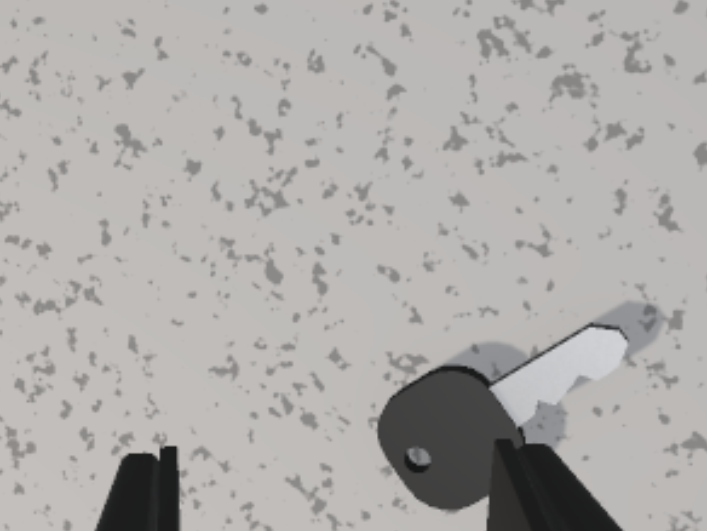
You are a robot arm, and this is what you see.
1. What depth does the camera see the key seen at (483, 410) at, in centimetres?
18 centimetres
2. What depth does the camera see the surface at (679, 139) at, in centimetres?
17 centimetres
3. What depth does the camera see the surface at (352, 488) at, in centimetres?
19 centimetres
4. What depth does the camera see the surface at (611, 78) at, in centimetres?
17 centimetres
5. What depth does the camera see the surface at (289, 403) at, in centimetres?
19 centimetres
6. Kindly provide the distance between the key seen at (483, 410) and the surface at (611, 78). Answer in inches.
2 inches
